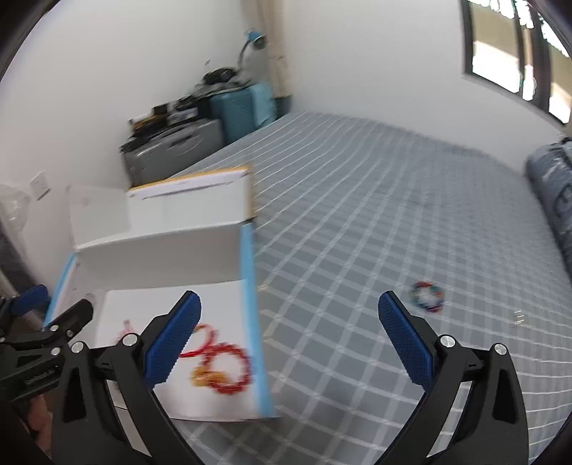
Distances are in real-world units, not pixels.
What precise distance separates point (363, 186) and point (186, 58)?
42.78 inches

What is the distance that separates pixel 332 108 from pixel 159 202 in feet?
3.40

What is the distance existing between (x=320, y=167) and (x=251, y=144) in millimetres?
358

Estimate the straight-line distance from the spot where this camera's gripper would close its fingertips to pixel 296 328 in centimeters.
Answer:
19.2

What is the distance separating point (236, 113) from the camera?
0.94m

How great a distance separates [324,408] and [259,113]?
121.7 centimetres

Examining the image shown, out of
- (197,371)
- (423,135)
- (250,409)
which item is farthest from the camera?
(423,135)

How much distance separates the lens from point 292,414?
7.88 inches

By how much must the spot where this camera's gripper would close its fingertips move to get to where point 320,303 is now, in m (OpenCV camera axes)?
(0.043, 0.071, 0.195)

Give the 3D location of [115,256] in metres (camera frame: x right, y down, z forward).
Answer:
(-0.293, 0.038, 0.276)

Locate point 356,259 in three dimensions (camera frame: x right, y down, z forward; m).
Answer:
(0.119, 0.048, 0.396)

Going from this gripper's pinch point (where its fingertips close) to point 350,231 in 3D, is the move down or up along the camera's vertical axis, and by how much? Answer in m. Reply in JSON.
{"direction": "up", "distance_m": 0.041}

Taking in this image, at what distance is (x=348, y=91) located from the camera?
3.203ft

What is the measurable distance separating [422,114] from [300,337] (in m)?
1.12

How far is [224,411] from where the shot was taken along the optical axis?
0.652 feet

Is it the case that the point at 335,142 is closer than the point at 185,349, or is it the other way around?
the point at 185,349

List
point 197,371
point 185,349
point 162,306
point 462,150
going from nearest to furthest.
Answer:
point 197,371, point 185,349, point 162,306, point 462,150

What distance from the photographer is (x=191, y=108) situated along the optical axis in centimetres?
83.3

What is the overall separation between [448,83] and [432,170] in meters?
0.51

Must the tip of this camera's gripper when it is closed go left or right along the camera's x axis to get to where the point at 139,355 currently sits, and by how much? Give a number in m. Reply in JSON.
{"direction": "left", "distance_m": 0.056}

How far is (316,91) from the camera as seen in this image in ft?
3.49

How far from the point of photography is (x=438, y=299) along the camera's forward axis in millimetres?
310

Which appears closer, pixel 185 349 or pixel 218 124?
pixel 185 349

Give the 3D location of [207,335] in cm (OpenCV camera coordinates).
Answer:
(-12.3, 14.9, 27.9)

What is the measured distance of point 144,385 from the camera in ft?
0.14

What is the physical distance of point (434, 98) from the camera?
753mm

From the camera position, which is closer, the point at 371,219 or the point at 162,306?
the point at 162,306
